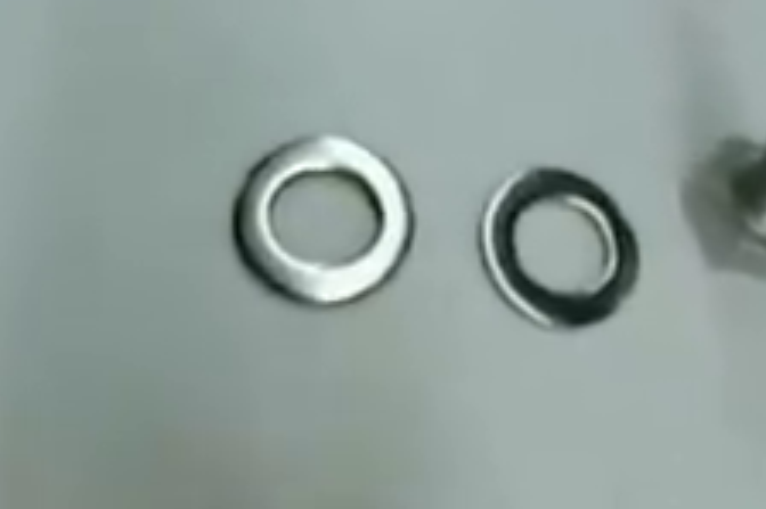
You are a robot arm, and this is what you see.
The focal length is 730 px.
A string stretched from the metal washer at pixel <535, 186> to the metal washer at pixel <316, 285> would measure 5 cm.
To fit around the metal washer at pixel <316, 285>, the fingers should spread 3 cm.
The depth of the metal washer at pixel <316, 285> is 14 cm.
